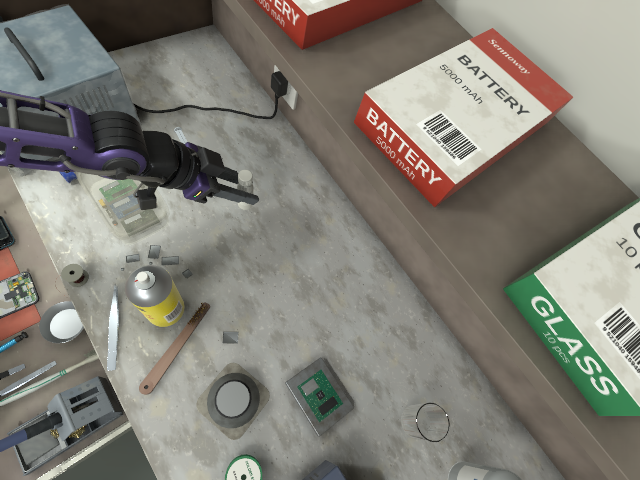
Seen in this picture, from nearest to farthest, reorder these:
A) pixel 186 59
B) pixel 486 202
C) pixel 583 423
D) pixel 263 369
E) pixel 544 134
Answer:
pixel 583 423
pixel 486 202
pixel 544 134
pixel 263 369
pixel 186 59

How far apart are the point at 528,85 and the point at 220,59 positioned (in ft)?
2.573

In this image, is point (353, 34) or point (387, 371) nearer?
point (353, 34)

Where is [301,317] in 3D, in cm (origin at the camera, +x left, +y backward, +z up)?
(3.4, -69.2, -14.3)

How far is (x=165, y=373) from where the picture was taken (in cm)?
61.2

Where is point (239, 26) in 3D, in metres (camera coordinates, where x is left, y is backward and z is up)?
(0.184, -0.861, 0.489)

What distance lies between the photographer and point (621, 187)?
36.5 cm

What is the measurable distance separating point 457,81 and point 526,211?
0.129 m

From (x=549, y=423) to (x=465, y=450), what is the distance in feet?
0.472

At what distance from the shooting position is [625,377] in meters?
0.239

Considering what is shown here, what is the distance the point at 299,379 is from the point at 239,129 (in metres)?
0.548

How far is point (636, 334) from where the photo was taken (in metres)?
0.255

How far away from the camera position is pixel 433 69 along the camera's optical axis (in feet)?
1.090

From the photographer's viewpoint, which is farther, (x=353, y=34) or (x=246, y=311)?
(x=246, y=311)

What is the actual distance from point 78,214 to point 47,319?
0.215m

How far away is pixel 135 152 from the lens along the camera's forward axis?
1.470 feet

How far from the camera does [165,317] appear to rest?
591 mm

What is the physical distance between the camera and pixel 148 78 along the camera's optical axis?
860 millimetres

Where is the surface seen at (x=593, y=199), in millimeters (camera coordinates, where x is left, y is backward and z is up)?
(-256, -351, 38)

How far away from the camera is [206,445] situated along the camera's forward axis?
581mm

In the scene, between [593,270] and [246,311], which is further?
[246,311]

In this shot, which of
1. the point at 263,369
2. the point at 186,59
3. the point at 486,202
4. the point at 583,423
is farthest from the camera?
the point at 186,59

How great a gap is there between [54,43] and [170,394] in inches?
25.30
